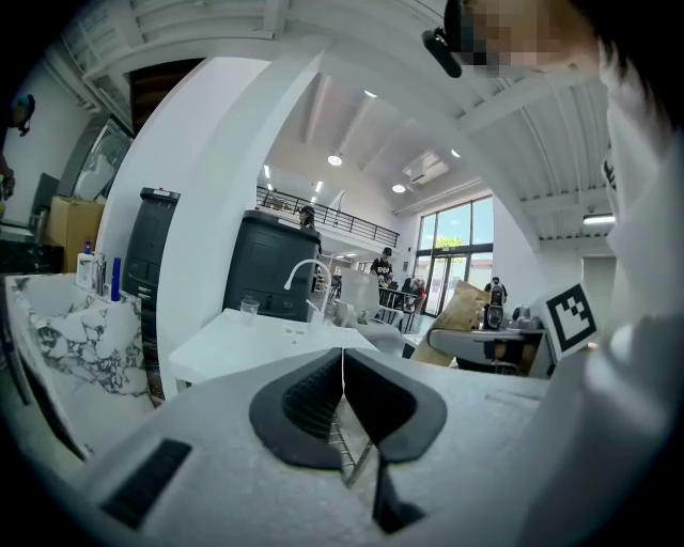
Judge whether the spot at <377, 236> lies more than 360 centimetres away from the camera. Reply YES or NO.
YES
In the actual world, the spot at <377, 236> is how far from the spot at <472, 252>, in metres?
approx 3.852 metres
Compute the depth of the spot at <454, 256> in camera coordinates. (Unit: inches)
Depth: 201.0 inches.
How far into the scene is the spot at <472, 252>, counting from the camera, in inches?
Its depth is about 174.6 inches.
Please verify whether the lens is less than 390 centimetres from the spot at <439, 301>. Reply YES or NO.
NO
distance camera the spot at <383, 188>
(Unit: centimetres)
664.9 centimetres.
